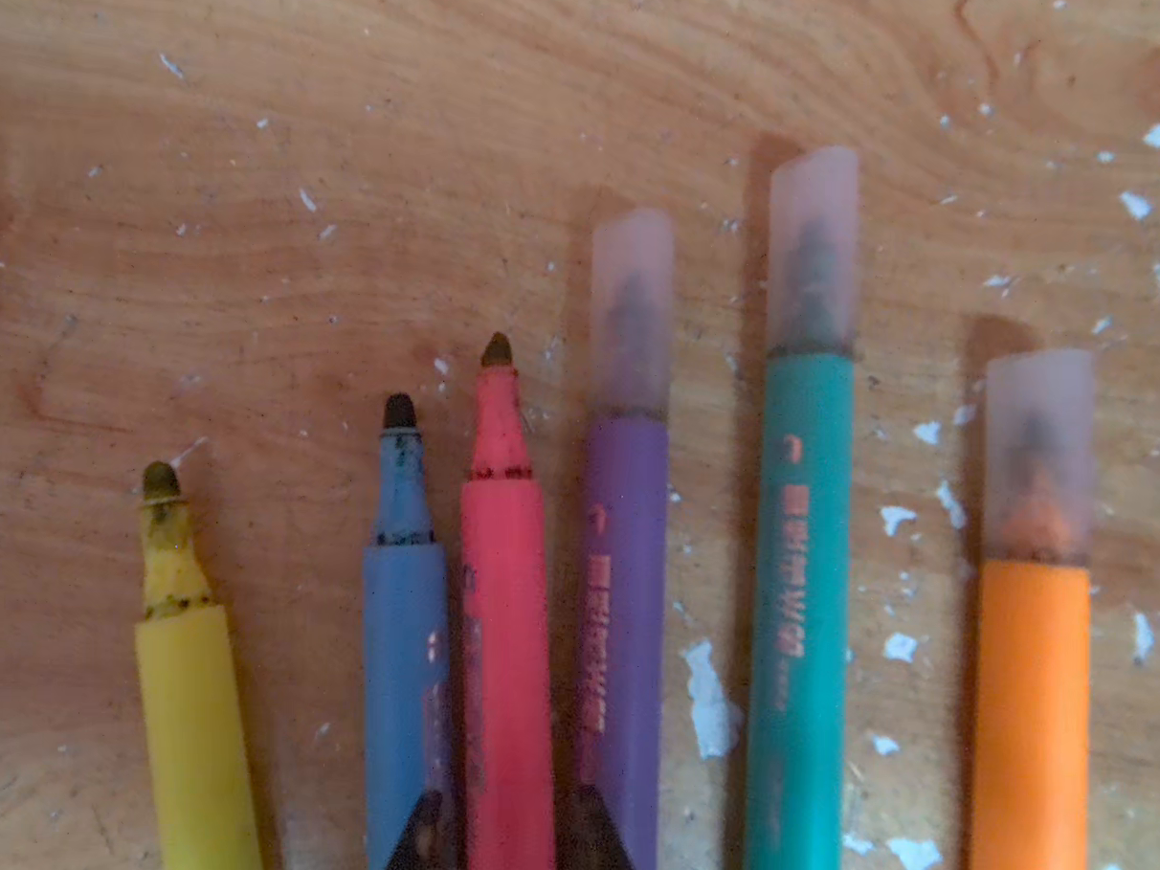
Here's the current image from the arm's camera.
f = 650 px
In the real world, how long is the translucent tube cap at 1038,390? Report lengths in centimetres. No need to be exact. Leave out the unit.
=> 4
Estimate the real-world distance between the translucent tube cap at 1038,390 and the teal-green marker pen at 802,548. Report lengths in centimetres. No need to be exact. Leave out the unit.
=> 5
